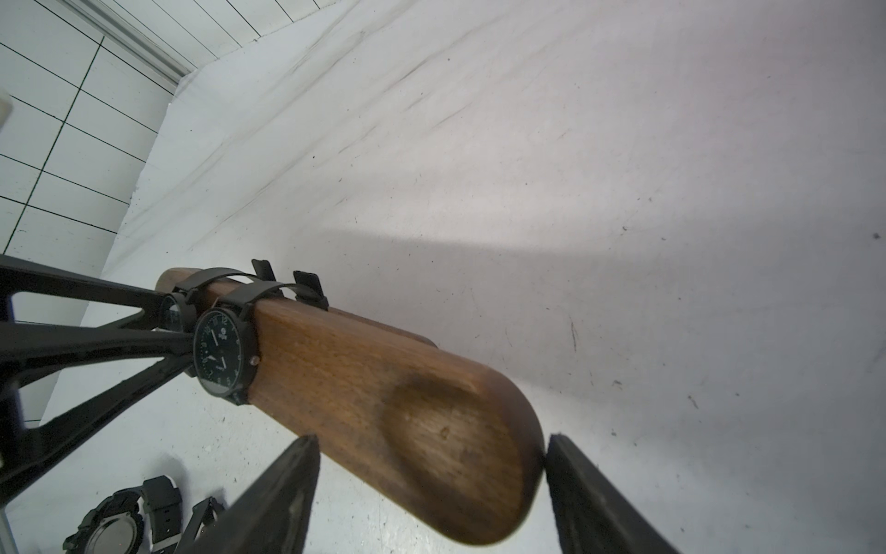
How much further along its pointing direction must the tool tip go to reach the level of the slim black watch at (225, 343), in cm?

Close to 5.7 cm.

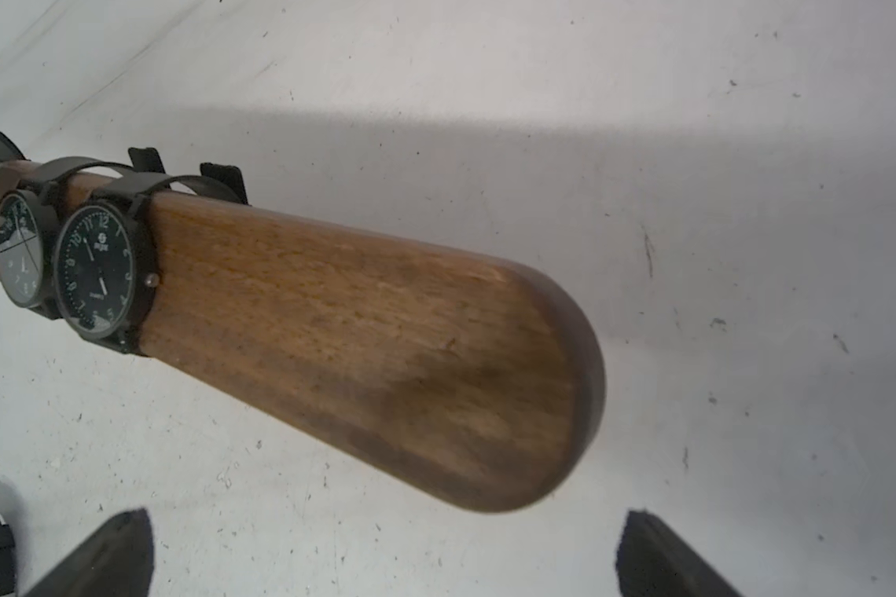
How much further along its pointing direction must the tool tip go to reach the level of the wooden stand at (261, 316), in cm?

Close to 7.1 cm.

